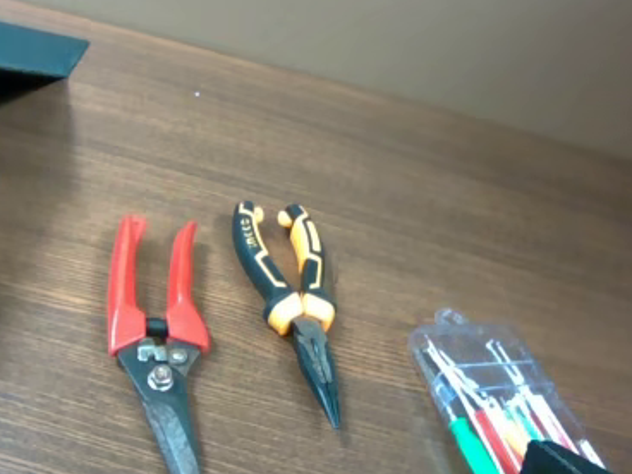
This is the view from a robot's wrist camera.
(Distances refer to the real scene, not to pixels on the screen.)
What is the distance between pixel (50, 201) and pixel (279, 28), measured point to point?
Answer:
0.33 m
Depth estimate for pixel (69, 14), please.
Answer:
0.55 m
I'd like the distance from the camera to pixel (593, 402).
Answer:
0.35 m
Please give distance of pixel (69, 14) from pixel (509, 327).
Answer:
0.51 m
